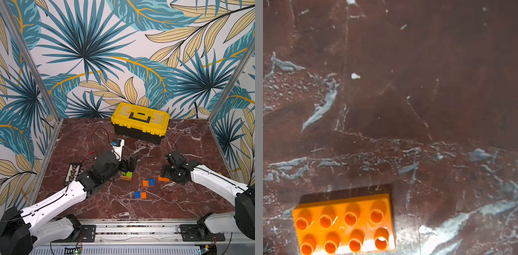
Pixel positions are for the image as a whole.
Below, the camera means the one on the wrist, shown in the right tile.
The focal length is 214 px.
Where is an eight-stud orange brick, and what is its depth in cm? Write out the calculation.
Location: (344, 224)
Endpoints: (295, 230), (392, 219)
Apparent span = √((392 − 295)² + (230 − 219)²) = 98 px
Physical span ≈ 6.3 cm
Distance = focal length × physical span ÷ apparent span = 214 × 6.3 ÷ 98 = 13.8 cm
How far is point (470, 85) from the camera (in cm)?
12.2
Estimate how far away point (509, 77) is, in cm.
11.9
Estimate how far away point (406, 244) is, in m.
0.142
